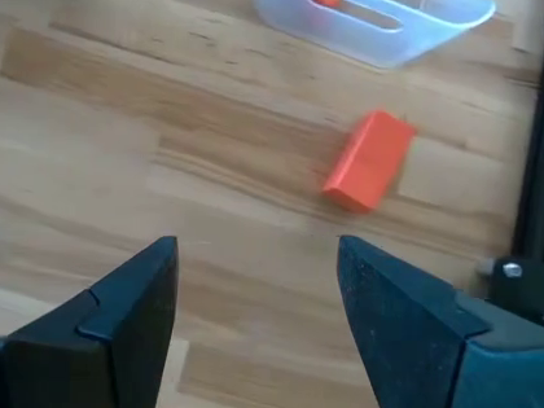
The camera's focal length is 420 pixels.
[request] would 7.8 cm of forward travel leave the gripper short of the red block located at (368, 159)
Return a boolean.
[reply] True
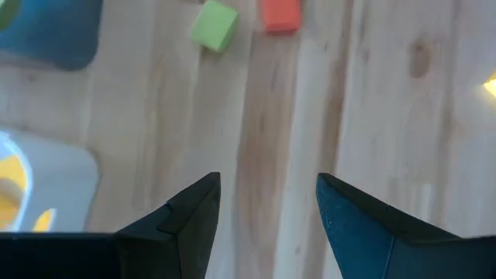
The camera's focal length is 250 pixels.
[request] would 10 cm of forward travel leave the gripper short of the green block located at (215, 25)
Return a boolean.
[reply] True
